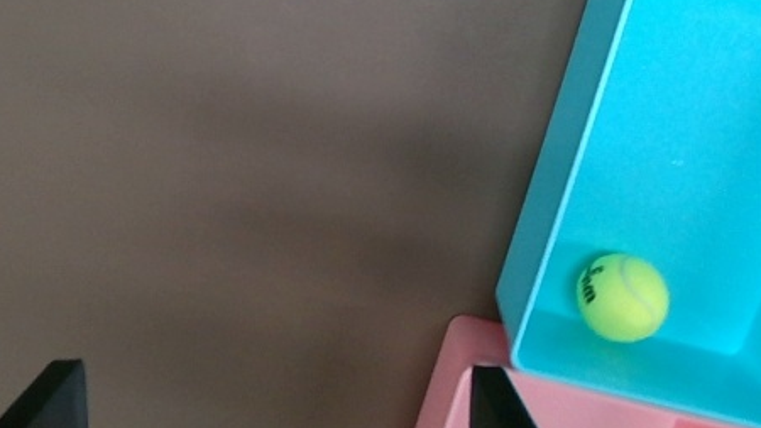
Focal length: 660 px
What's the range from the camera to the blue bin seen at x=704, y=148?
I'd estimate 20.8 inches.
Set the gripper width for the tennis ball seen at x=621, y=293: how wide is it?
Looks like 2.6 inches.
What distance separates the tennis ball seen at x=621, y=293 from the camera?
I'd say 19.7 inches.
